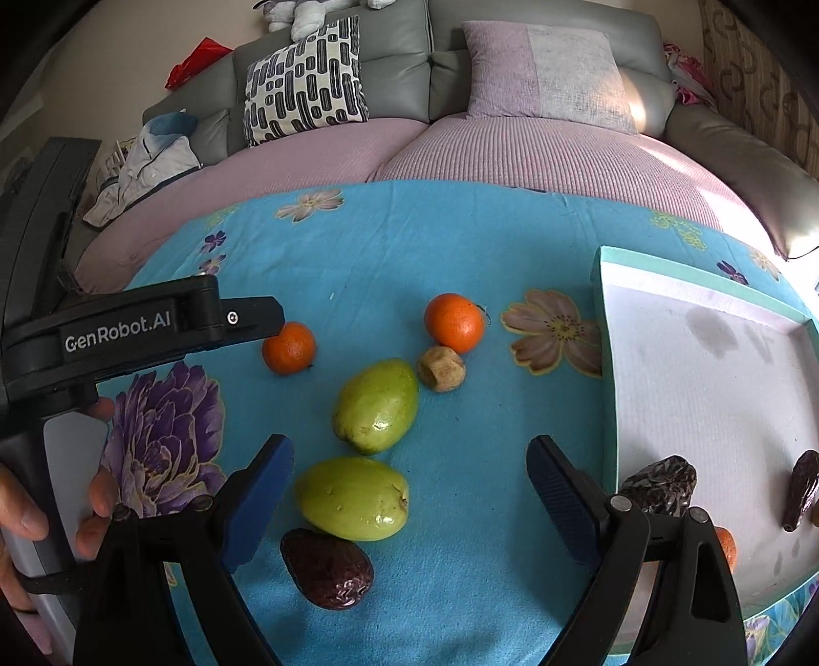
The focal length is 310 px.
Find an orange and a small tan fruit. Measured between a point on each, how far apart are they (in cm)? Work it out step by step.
Orange: at (453, 320), depth ~ 16.7 cm
Small tan fruit: at (442, 371), depth ~ 15.8 cm
Difference in the image plane ~ 2.8 cm
Depth difference = 16.7 - 15.8 = 0.9 cm
Straight-line distance = sqrt(difference in the image plane**2 + depth difference**2) = sqrt(2.8**2 + 0.9**2) = 2.9 cm
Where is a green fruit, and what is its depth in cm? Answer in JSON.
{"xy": [351, 498], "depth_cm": 11.4}
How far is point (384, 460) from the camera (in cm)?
15.0
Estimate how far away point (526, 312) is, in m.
0.196
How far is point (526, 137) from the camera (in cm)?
40.5
